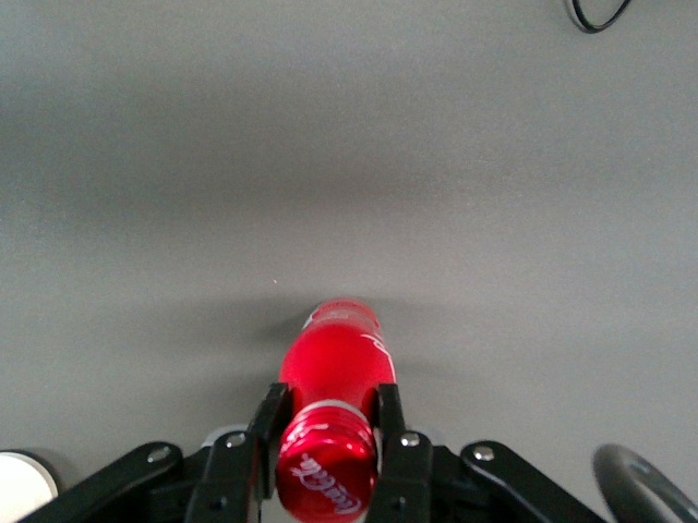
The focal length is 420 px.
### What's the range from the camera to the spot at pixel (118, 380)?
It's about 285 mm away.

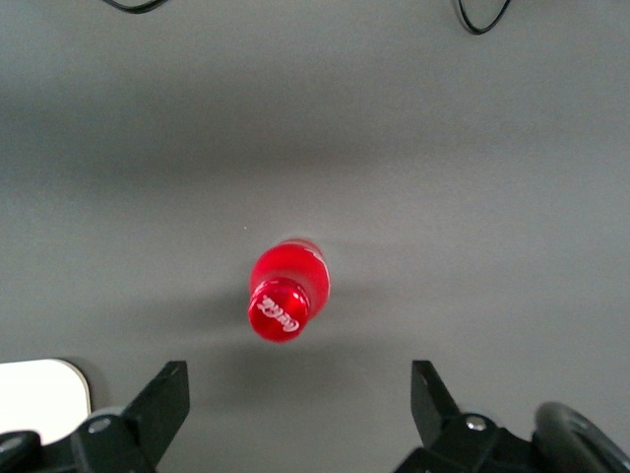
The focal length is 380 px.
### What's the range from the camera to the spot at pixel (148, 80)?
It's about 341 mm away.

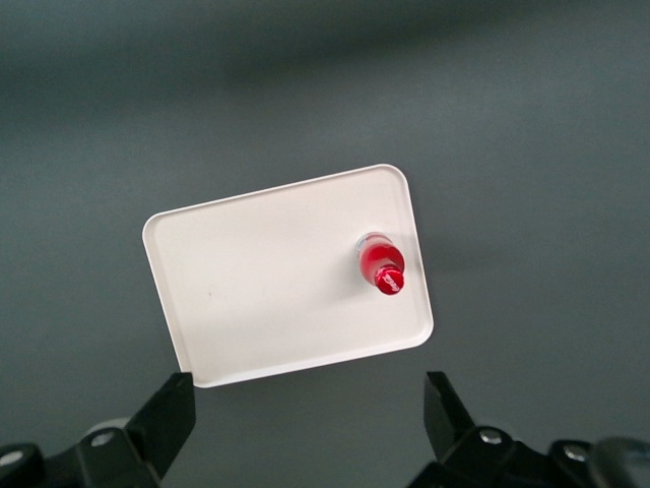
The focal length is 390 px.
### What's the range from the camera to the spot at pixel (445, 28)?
It's about 516 mm away.

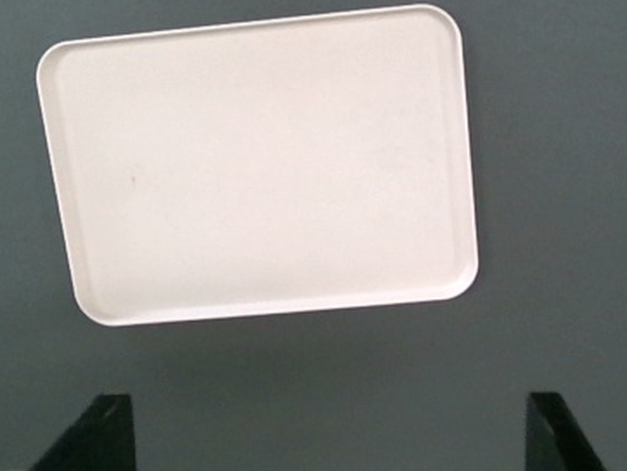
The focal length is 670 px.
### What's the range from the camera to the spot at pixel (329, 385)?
It's about 657 mm away.

